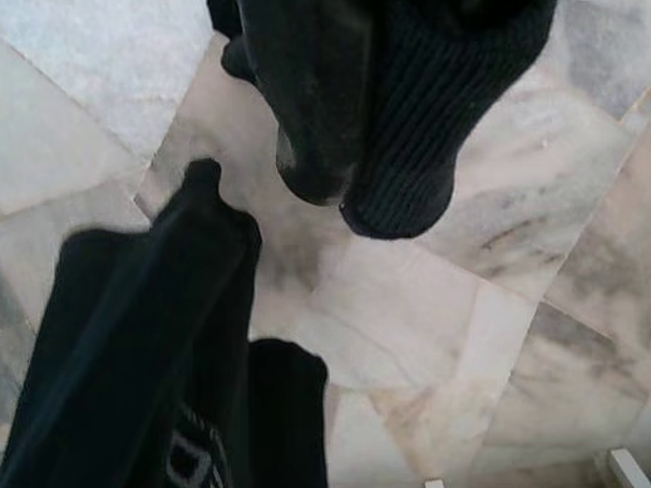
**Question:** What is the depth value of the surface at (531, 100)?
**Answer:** ~676mm

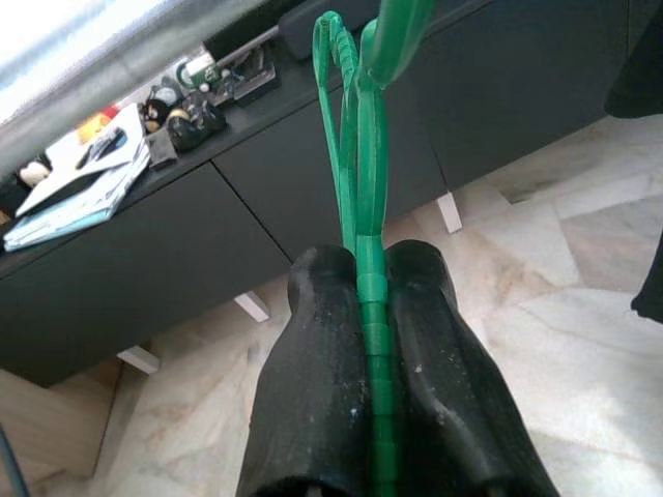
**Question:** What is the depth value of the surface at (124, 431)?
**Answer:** ~1119mm

